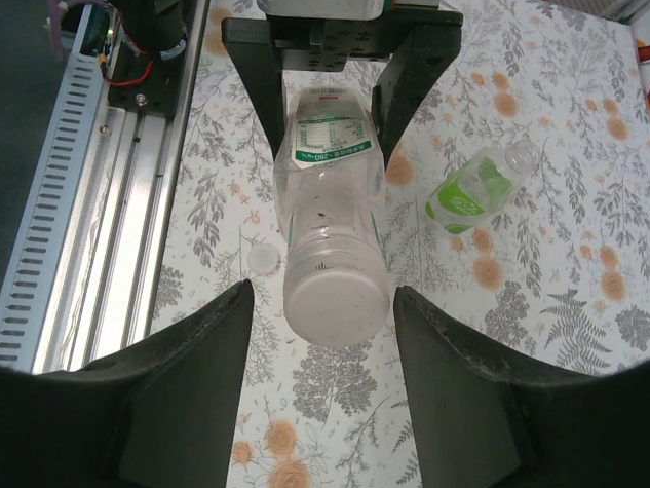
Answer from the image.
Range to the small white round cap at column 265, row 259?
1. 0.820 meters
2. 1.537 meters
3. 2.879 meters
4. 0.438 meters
4. 0.438 meters
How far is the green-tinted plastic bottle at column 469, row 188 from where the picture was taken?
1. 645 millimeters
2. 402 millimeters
2. 402 millimeters
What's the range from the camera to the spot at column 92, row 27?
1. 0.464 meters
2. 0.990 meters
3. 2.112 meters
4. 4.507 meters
1. 0.464 meters
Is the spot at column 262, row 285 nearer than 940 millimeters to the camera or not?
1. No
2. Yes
2. Yes
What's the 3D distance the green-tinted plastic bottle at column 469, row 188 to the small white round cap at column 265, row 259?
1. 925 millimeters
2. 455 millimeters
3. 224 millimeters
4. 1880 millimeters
3. 224 millimeters
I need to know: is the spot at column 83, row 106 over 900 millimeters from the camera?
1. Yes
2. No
2. No
